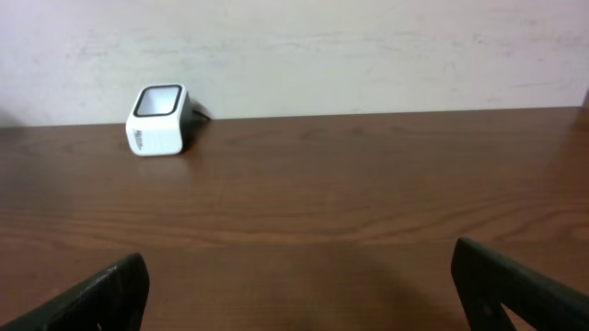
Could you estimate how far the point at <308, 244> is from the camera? Approximately 0.315 m
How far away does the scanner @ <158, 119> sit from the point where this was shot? Approximately 0.471 m
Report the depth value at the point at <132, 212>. Approximately 0.376 m
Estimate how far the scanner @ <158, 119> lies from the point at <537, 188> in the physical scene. Approximately 0.540 m
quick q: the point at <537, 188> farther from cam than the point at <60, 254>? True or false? True
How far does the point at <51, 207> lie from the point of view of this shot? Approximately 0.395 m
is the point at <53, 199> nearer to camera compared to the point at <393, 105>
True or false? True
